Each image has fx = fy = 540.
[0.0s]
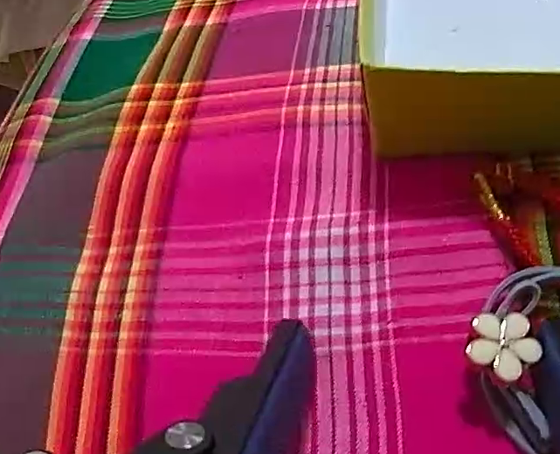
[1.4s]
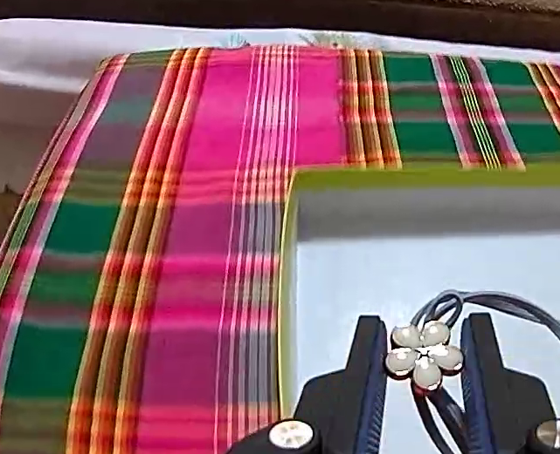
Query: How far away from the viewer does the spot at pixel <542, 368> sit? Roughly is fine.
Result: 0.21 m
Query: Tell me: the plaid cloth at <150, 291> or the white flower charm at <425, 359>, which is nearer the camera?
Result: The white flower charm
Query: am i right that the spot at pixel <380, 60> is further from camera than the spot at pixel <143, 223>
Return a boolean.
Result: True
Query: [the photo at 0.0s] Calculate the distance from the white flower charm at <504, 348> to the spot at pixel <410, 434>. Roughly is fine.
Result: 0.03 m
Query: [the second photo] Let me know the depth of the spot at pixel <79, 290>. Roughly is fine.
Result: 0.25 m
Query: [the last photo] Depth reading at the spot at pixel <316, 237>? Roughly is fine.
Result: 0.26 m
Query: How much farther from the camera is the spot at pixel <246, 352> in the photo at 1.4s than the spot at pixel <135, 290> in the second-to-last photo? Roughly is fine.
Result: 0.08 m
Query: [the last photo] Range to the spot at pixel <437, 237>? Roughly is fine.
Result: 0.26 m
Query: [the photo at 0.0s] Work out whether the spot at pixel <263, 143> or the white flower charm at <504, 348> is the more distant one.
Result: The spot at pixel <263, 143>
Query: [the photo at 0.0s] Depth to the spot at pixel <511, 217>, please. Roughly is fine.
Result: 0.13 m
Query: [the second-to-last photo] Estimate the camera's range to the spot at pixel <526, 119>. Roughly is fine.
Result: 0.13 m
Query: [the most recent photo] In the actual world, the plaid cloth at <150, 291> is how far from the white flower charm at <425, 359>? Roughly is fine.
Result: 0.17 m
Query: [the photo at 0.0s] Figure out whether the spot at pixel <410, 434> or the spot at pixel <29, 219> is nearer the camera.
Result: The spot at pixel <410, 434>
